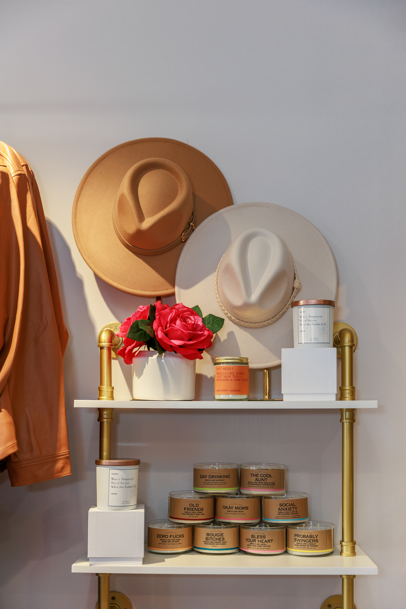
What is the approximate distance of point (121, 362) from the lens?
1.29m

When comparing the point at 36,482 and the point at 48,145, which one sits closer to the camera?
the point at 36,482

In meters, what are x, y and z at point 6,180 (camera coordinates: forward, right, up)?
(1.15, -0.47, 0.30)

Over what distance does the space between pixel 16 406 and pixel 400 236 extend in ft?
3.55

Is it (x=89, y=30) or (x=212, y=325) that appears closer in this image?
(x=212, y=325)

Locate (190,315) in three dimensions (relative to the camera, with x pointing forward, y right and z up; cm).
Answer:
(110, -3, -3)

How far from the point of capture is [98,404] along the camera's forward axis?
1087mm

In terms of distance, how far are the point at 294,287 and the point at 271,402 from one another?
309 mm

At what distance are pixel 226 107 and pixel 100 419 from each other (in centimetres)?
93

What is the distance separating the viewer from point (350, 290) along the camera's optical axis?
4.28 feet

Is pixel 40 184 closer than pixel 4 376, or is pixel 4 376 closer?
pixel 4 376

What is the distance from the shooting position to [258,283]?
3.78ft

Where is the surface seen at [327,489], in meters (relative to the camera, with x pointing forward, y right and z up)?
(1.24, 0.32, -0.48)

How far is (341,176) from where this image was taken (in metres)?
1.34

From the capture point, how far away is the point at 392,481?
1.24 m

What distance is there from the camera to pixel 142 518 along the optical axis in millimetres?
1025

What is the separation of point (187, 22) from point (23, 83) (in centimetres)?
51

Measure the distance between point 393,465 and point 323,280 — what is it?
20.2 inches

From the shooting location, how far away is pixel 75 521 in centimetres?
125

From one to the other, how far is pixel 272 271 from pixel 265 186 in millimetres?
325

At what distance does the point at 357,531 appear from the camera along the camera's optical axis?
122 centimetres
